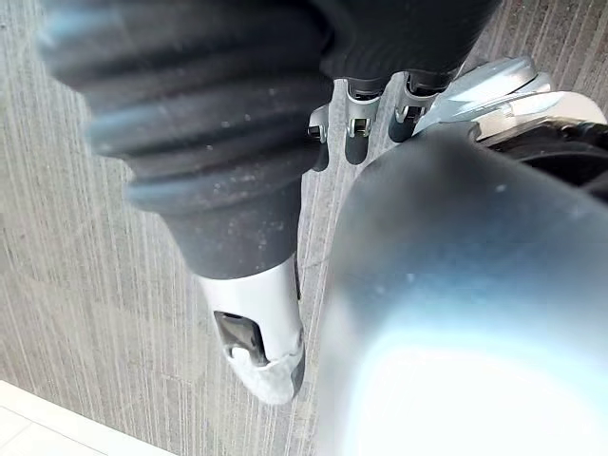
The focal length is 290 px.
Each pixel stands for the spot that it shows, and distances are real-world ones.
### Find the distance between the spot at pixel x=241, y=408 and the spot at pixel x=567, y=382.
That's roughly 0.928m.

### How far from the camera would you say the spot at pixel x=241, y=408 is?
Approximately 0.838m.

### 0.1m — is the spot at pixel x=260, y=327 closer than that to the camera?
Yes

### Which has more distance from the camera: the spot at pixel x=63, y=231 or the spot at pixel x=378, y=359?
The spot at pixel x=63, y=231 lies farther out.

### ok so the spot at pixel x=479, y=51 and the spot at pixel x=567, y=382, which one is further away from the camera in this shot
The spot at pixel x=479, y=51, I'd say.

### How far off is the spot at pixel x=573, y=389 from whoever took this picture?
Close to 0.066m.

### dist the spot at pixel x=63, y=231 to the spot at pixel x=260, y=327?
0.966m or so.

